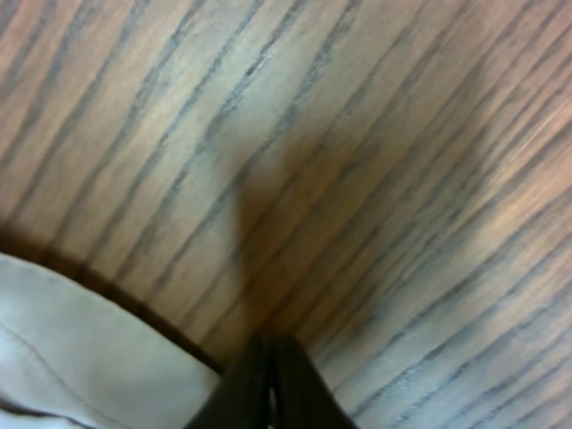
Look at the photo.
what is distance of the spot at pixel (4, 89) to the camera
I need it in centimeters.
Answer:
8.9 centimeters
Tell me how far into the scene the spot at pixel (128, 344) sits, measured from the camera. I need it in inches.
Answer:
3.7 inches
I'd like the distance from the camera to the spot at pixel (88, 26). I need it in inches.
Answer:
3.4 inches
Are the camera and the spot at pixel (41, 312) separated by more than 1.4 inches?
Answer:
yes
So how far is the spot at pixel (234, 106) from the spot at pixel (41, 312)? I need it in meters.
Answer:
0.068 meters
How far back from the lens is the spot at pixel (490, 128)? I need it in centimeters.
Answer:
8.9 centimeters
